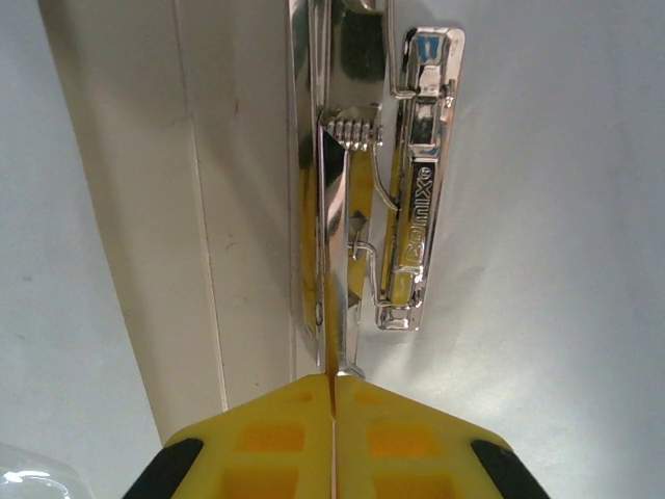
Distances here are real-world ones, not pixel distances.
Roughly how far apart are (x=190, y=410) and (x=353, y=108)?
99 millimetres

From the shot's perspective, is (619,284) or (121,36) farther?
(619,284)

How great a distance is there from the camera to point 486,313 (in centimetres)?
10.9

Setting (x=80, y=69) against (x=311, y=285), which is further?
(x=311, y=285)

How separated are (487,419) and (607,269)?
0.059m

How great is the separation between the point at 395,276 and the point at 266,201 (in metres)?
0.037

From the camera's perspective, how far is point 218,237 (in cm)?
9.6

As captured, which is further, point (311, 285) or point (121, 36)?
point (311, 285)

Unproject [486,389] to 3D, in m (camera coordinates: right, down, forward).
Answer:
(0.047, 0.042, 0.123)

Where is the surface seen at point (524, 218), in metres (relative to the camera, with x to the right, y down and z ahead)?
(0.046, -0.007, 0.097)

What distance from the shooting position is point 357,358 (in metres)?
0.114

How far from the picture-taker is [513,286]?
0.346 ft

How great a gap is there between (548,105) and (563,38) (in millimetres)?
12

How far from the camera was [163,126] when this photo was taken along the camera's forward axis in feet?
0.274

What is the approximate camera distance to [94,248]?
0.096 m

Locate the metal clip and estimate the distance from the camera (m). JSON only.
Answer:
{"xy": [421, 177], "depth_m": 0.090}

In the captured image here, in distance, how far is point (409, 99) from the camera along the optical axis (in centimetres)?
8.3

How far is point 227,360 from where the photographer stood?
0.372ft
